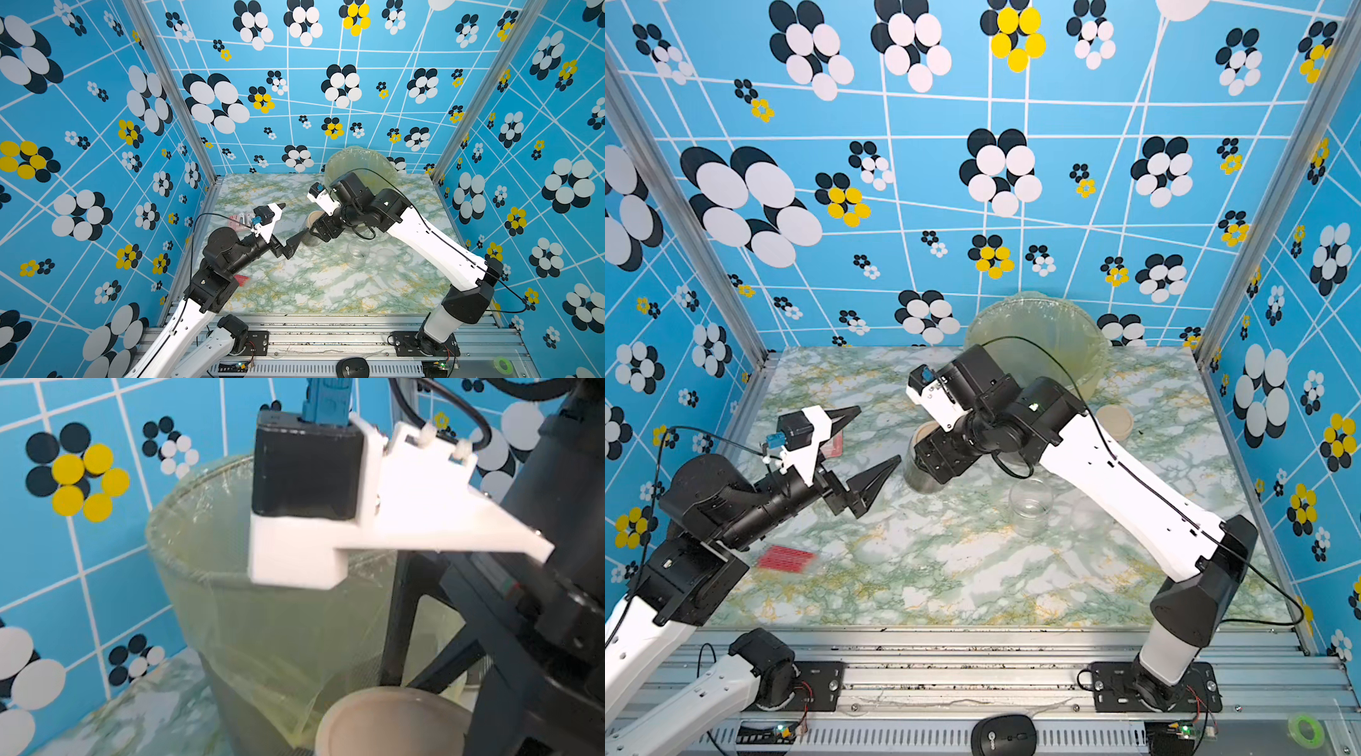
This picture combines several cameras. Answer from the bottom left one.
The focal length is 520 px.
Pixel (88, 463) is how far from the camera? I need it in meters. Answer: 0.613
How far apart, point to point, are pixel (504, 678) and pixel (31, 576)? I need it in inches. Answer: 23.3
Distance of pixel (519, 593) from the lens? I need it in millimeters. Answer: 153
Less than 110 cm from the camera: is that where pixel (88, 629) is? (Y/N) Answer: Y
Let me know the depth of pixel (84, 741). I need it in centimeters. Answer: 66.7
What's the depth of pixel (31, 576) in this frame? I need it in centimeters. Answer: 61.5
